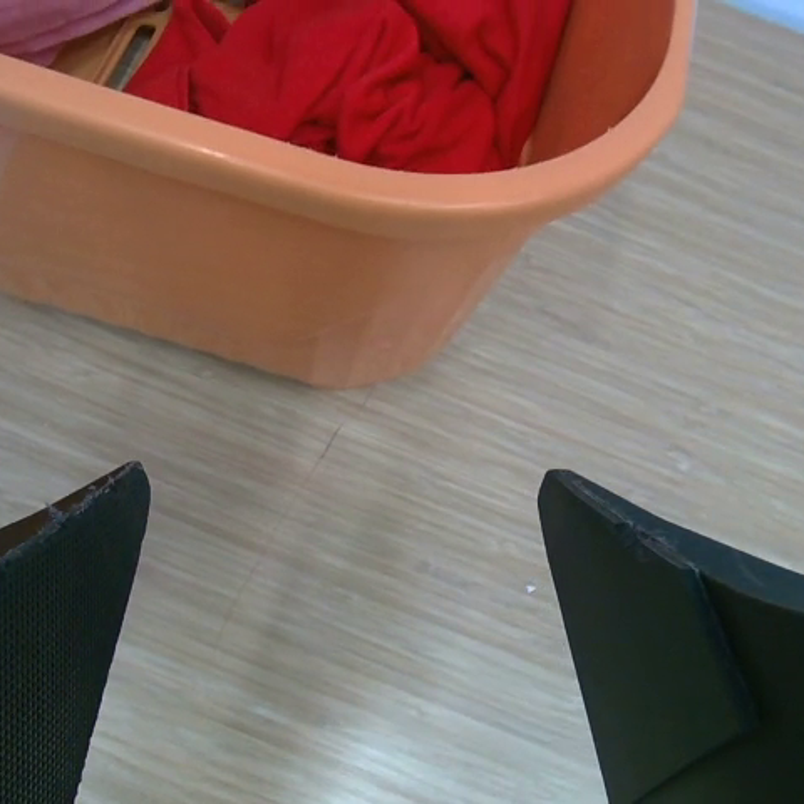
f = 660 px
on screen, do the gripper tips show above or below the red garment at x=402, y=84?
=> The gripper tips appear below the red garment at x=402, y=84 in the photo.
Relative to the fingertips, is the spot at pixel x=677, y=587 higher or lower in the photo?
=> In the photo, the spot at pixel x=677, y=587 appears lower than the fingertips.
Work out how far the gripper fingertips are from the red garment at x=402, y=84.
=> 0.192 m, roughly.
